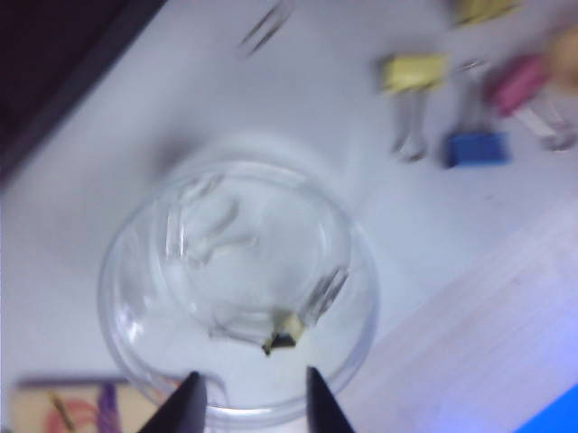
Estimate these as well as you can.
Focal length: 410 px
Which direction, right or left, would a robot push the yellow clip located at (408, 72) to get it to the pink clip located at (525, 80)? right
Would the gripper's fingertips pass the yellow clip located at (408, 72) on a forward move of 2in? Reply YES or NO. NO
